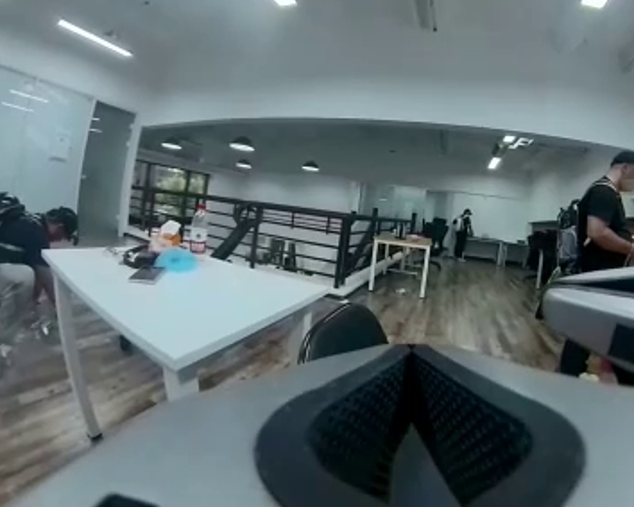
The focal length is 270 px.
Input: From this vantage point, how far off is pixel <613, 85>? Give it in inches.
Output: 56.8
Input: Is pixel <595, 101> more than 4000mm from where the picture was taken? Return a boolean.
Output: False
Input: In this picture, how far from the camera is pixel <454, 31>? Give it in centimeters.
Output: 224.6
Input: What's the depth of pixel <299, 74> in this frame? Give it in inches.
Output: 129.0
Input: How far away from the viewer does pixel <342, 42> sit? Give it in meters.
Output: 2.911
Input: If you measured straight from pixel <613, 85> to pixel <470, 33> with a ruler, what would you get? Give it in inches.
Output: 74.0
